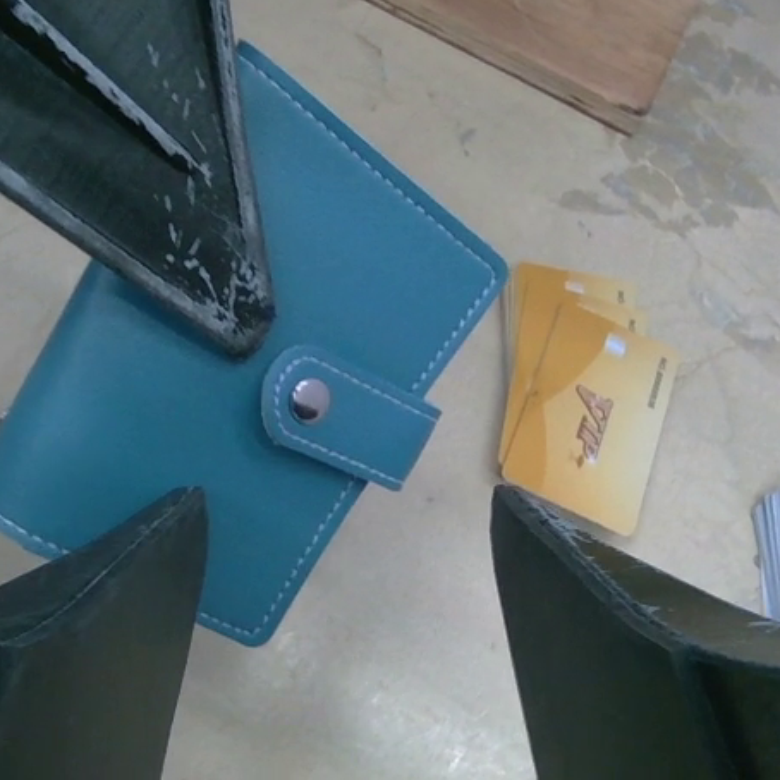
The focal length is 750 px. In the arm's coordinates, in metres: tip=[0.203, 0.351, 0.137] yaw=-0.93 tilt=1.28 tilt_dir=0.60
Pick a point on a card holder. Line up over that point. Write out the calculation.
Card holder: at (145, 418)
Where the gripper would land: (333, 534)
Offset right in the picture ~ -0.040 m
Offset up in the picture ~ 0.016 m
Picture right, in the arm's axes = (cos(yaw), sin(yaw)) = (cos(-0.93), sin(-0.93)) = (0.598, -0.802)
Picture up, in the arm's axes = (-sin(yaw), cos(yaw)) = (0.802, 0.598)
Move = offset right * picture right + offset up * picture up = -0.040 * (0.598, -0.802) + 0.016 * (0.802, 0.598) = (-0.011, 0.042) m
Goal = tip + move = (0.203, 0.351) + (-0.011, 0.042) = (0.192, 0.393) m
Distance to move = sqrt((-0.011)**2 + 0.042**2) = 0.043 m
Lined up before moving (within 0.02 m)? 0.043 >= 0.02, so no
